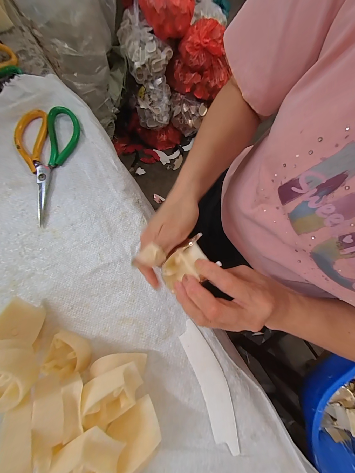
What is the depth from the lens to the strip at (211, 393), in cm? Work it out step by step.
Opposite edges: (188, 319), (236, 455)
True size across the view ≈ 18.8 cm
Apparent size = √((236 − 188)² + (455 − 319)²) = 144 px
Focal length ≈ 180 px
Depth = focal length × true size ÷ apparent size = 180 × 18.8 ÷ 144 = 23.5 cm
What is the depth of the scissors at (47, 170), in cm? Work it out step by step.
Opposite edges: (78, 121), (37, 218)
True size across the view ≈ 16.6 cm
Apparent size = √((78 − 37)² + (218 − 121)²) = 105 px
Depth = focal length × true size ÷ apparent size = 180 × 16.6 ÷ 105 = 28.5 cm
